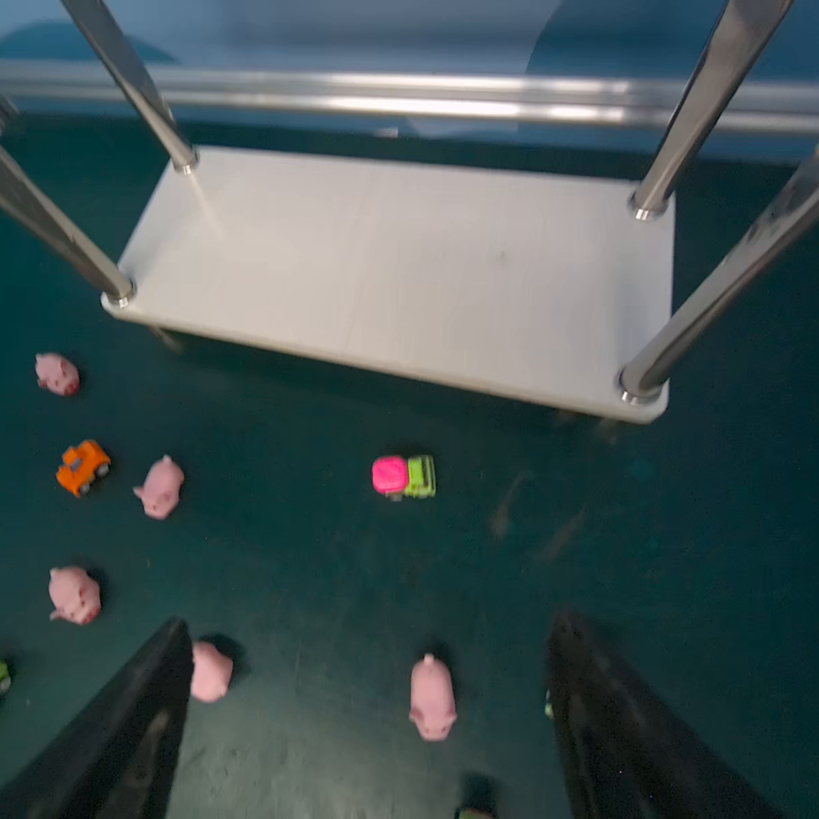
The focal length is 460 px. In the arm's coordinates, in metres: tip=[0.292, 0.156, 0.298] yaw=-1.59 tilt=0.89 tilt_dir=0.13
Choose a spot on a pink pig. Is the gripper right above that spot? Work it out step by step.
Pink pig: pixel (430, 678)
Where the gripper would land: (420, 600)
Offset right in the picture ~ 0.005 m
Offset up in the picture ~ -0.047 m
Picture right, in the arm's axes = (cos(yaw), sin(yaw)) = (cos(-1.59), sin(-1.59)) = (-0.019, -1.000)
Picture up, in the arm's axes = (-sin(yaw), cos(yaw)) = (1.000, -0.019)
Move = offset right * picture right + offset up * picture up = 0.005 * (-0.019, -1.000) + (-0.047) * (1.000, -0.019) = (-0.047, -0.004) m
New position = tip + move = (0.292, 0.156) + (-0.047, -0.004) = (0.245, 0.152) m
Length of the move = sqrt((-0.047)**2 + (-0.004)**2) = 0.047 m
Lined up (within 0.02 m)? 0.047 >= 0.02, so no
